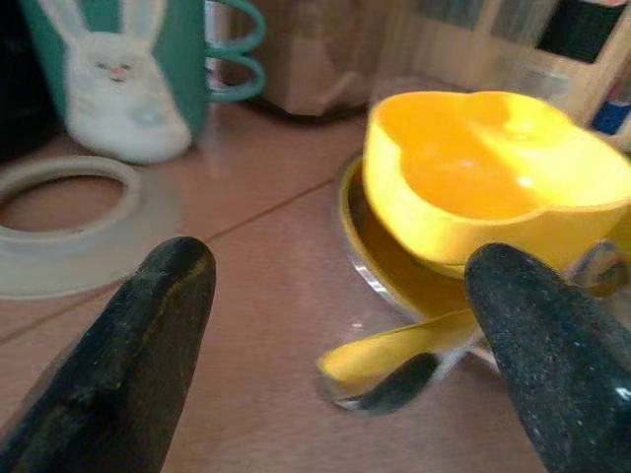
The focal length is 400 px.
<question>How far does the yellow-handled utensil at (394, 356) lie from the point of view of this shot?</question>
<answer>5.0 in</answer>
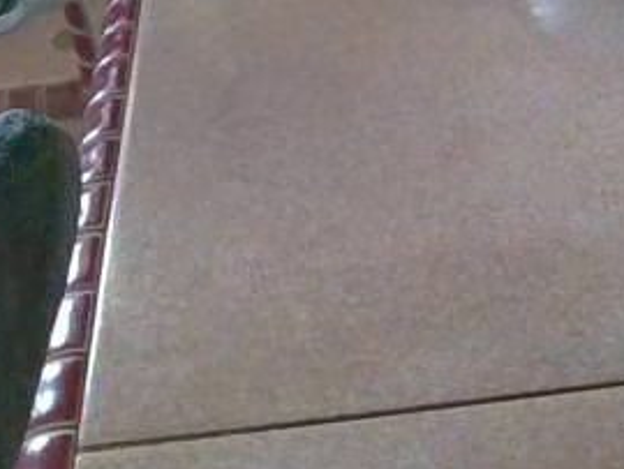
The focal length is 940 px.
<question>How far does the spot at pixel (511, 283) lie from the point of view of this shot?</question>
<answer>8.8 in</answer>
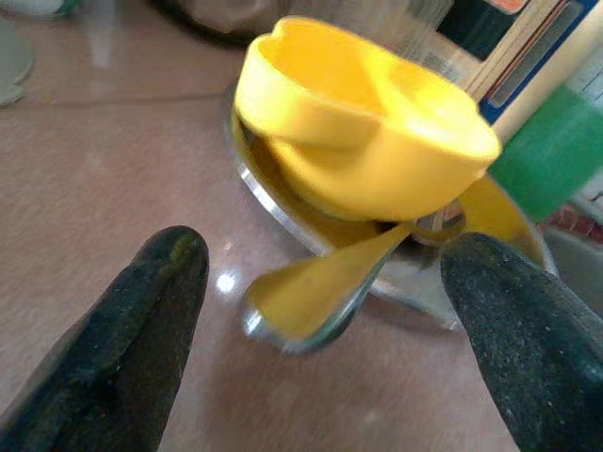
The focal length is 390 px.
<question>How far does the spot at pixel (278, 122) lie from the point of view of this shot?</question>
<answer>4.4 in</answer>
